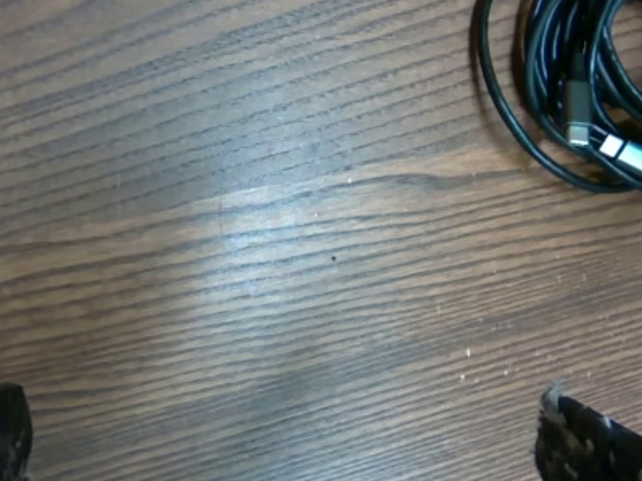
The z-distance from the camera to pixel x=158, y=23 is 7.5 inches.
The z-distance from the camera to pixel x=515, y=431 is 9.0 inches.
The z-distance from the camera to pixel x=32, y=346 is 7.0 inches.
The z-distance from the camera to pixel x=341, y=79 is 8.3 inches.
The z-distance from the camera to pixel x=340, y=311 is 8.2 inches.
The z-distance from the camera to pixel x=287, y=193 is 8.0 inches.
